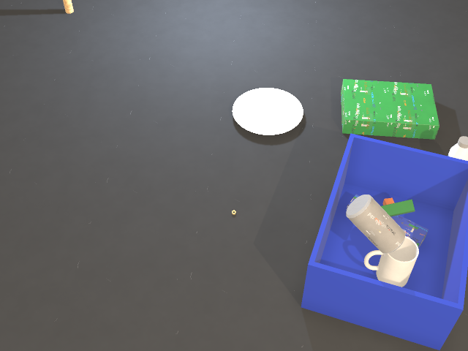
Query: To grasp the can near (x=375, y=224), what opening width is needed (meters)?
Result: The can near (x=375, y=224): about 0.06 m.
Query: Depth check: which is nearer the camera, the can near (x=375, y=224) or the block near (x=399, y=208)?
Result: Going with the can.
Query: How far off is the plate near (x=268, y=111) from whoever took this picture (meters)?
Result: I'd estimate 1.71 m.
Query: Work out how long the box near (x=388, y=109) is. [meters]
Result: Around 0.27 m long.
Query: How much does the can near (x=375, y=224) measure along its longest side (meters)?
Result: Best guess, 0.13 m.
